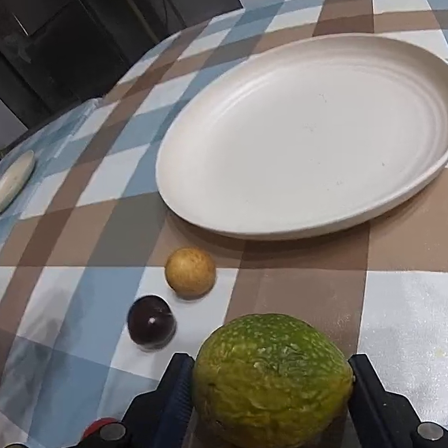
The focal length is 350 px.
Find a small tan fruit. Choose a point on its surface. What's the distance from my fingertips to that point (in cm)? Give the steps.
Where the fingertips would meet: pixel (272, 375), depth ≈ 12.9 cm
Small tan fruit: pixel (189, 271), depth ≈ 17.6 cm
Ahead = object depth − fingertip depth = 17.6 − 12.9 = 4.7 cm
Right of the fingertips ≈ -4.1 cm
Down from the fingertips ≈ -3.9 cm
Straight-line distance = √(ahead² + right² + down²) = √(4.7² + (-4.1)² + (-3.9)²) = 7.4 cm
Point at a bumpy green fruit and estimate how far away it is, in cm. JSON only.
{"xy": [270, 390], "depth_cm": 10.0}
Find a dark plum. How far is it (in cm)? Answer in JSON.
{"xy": [151, 320], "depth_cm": 17.2}
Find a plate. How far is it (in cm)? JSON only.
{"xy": [311, 133], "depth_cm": 21.9}
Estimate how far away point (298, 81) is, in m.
0.251
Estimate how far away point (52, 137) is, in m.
0.772
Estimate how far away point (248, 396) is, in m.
0.100
